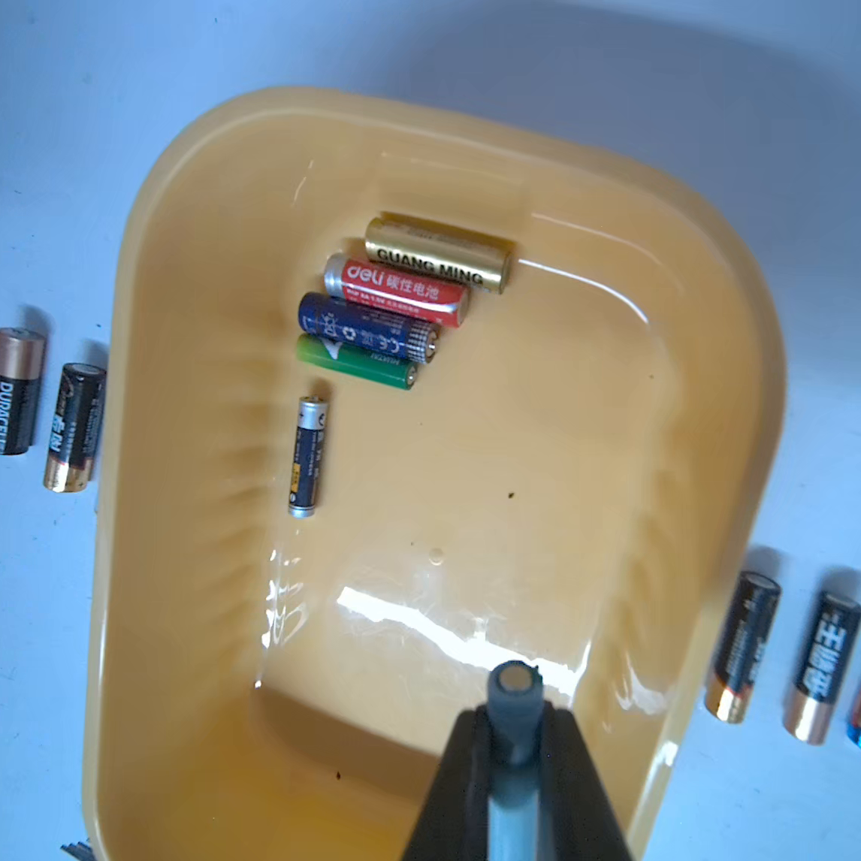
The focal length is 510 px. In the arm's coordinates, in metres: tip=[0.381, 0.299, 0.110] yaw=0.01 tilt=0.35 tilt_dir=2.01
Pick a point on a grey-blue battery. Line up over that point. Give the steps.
Grey-blue battery: pixel (517, 686)
Going straight down, the gripper lands at: (508, 737)
Offset right in the image ≈ 0.002 m
Offset up in the image ≈ 0.013 m
Image right, in the arm's axes = (cos(yaw), sin(yaw)) = (cos(0.01), sin(0.01)) = (1.000, 0.010)
Image up, in the arm's axes = (-sin(yaw), cos(yaw)) = (-0.010, 1.000)
Move = offset right × image right + offset up × image up = 0.002 × (1.000, 0.010) + 0.013 × (-0.010, 1.000) = (0.002, 0.013) m
New position = tip + move = (0.381, 0.299) + (0.002, 0.013) = (0.383, 0.312) m
Distance to move = √(0.002² + 0.013²) = 0.013 m
Lined up to begin with (within 0.02 m)? 0.013 < 0.02, so yes
